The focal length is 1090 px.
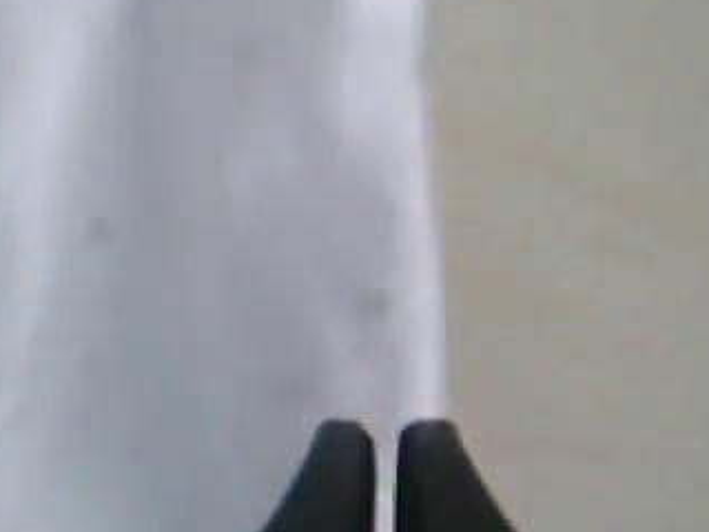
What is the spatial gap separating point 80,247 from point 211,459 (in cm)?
4.7

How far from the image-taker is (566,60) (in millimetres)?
202

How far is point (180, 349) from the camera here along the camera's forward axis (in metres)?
0.209

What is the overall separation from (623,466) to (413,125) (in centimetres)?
7.7

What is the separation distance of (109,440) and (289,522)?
0.125 meters

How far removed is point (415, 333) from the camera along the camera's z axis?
0.208 metres

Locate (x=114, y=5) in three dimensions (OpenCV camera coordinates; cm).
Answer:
(-4.4, -4.8, 20.1)

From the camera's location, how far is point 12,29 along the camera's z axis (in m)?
0.202

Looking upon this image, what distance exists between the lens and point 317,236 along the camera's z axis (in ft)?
0.676

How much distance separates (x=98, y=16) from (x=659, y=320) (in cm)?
11.9

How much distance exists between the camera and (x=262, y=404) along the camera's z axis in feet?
0.689

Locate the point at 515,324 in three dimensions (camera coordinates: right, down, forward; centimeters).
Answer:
(3.1, 1.1, 20.8)

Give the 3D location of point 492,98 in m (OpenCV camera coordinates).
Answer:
(0.026, -0.031, 0.202)

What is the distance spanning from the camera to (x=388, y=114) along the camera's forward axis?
0.203m

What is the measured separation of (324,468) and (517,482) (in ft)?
0.379

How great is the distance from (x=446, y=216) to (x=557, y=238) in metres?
0.021

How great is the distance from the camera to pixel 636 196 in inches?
8.04

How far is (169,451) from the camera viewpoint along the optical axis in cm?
21.1
